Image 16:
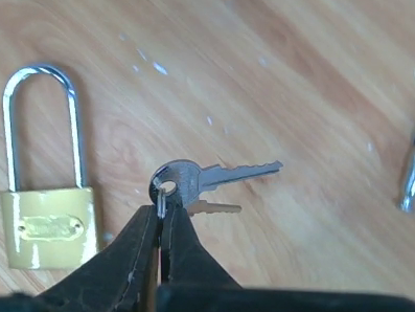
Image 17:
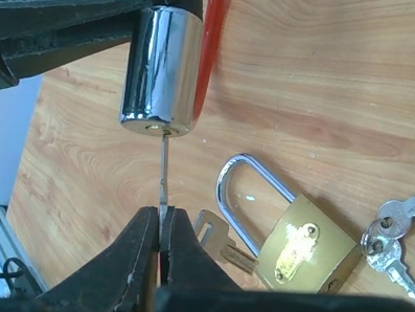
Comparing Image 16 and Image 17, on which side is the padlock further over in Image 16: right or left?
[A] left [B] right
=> [A]
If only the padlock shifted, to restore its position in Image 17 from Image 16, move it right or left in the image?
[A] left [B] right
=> [B]
